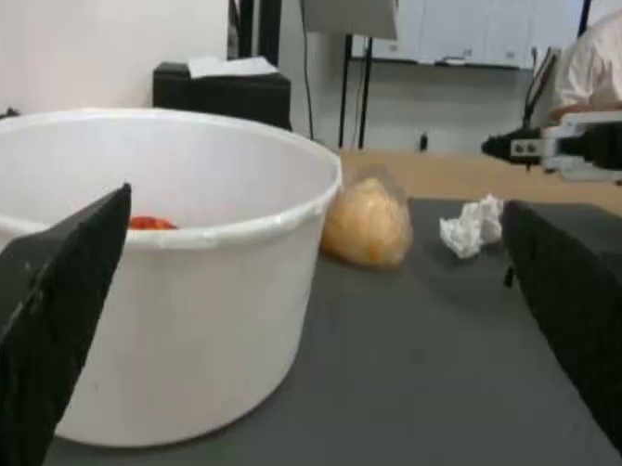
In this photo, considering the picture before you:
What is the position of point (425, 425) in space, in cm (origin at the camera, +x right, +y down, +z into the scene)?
(6.5, 8.2, 26.3)

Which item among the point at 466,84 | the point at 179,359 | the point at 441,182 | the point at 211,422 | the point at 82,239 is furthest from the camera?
the point at 466,84

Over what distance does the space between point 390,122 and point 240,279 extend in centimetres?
301.2

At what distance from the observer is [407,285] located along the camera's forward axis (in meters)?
0.392

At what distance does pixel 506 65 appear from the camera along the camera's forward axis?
115.99 inches

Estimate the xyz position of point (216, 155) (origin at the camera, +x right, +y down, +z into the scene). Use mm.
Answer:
(-77, -48, 361)

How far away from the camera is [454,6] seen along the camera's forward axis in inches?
109.04

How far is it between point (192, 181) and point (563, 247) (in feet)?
0.991

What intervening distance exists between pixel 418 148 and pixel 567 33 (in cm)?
107.6

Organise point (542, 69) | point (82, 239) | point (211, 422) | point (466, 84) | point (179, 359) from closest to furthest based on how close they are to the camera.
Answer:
point (82, 239)
point (179, 359)
point (211, 422)
point (542, 69)
point (466, 84)

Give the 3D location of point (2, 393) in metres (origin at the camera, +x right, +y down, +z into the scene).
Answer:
(-0.049, 0.019, 0.067)

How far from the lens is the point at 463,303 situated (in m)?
0.378

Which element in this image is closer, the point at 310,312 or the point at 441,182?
the point at 310,312

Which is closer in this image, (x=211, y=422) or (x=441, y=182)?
(x=211, y=422)

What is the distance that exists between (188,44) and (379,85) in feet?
7.983

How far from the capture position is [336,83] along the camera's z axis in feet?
9.656

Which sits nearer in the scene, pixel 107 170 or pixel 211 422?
pixel 211 422

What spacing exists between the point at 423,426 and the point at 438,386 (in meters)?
0.035

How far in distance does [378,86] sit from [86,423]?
2960 mm

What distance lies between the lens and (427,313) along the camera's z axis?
1.181 feet

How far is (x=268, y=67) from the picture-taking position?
0.667 metres

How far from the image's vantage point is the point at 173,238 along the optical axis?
17.0 centimetres

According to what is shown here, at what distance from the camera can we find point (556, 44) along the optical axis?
9.766 ft
